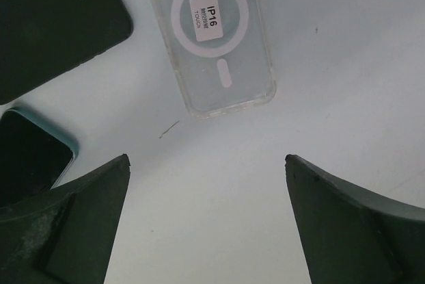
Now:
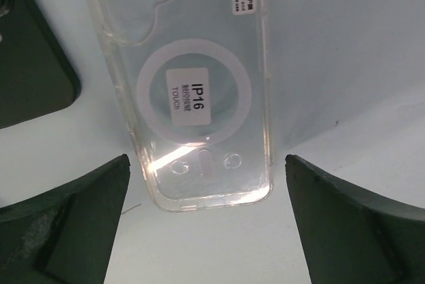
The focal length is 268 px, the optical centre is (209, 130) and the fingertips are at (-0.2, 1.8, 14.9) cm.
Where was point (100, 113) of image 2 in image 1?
[148, 40]
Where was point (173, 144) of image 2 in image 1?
[199, 56]
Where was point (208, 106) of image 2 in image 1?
[219, 22]
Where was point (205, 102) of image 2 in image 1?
[217, 19]
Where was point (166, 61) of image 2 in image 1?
out of view
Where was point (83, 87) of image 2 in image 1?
[136, 21]
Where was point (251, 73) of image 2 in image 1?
out of view
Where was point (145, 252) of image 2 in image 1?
[186, 164]
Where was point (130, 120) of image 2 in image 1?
[168, 43]
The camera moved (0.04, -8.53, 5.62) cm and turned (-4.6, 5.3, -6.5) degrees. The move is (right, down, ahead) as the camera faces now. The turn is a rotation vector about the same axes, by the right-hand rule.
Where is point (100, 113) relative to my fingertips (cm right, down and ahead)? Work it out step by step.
In image 1: (148, 40)
Lens distortion: small
Corrected for the turn = (148, 40) rotated by (4.6, -5.3, 6.5) degrees = (131, 5)
Parallax in y = 5 − 113 = -108 px
Pixels from centre = 5 − 130 = -125 px
Depth = (focal length × move down − pixels from centre × move ahead) / parallax = (268 × (-8.53) − (-125) × 5.62) / (-108) = (-2286.04 − (-702.5)) / (-108) = -1583.54 / (-108) = 14.7 cm
Right of the camera = (x − centre x) × depth / focal length = (100 − 209) × 14.7 / 268 = -6.0 cm
Down from the camera = (y − centre y) × depth / focal length = (113 − 130) × 14.7 / 268 = -0.9 cm
Offset = (right, down, depth) − fingertips = (-6.0, -0.9, 14.7) − (-0.2, 1.8, 14.9) = (-5.8, -2.7, -0.2) cm
Between the fingers? no
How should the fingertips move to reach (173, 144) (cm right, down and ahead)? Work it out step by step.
In image 1: (199, 56)
Lens distortion: small
Corrected for the turn = (199, 56) rotated by (4.6, -5.3, 6.5) degrees = (183, 30)
Parallax in y = 30 − 144 = -114 px
Pixels from centre = 30 − 130 = -100 px
Depth = (focal length × move down − pixels from centre × move ahead) / parallax = (268 × (-8.53) − (-100) × 5.62) / (-114) = (-2286.04 − (-562)) / (-114) = -1724.04 / (-114) = 15.1 cm
Right of the camera = (x − centre x) × depth / focal length = (173 − 209) × 15.1 / 268 = -2.0 cm
Down from the camera = (y − centre y) × depth / focal length = (144 − 130) × 15.1 / 268 = 0.8 cm
Offset = (right, down, depth) − fingertips = (-2.0, 0.8, 15.1) − (-0.2, 1.8, 14.9) = (-1.8, -1.0, 0.2) cm
Between the fingers? maybe
